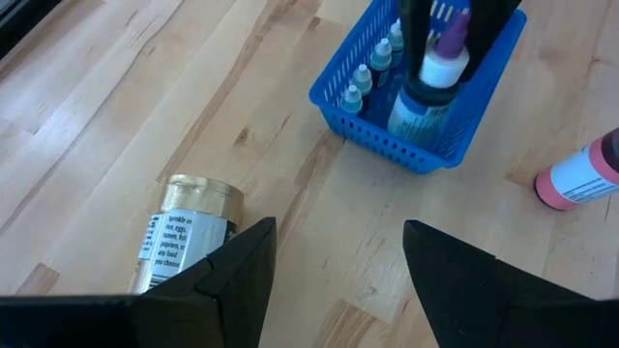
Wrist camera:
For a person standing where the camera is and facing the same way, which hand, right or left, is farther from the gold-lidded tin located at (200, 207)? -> right
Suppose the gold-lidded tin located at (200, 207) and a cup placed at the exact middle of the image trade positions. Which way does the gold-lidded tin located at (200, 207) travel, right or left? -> right
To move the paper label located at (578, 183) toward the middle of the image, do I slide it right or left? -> left
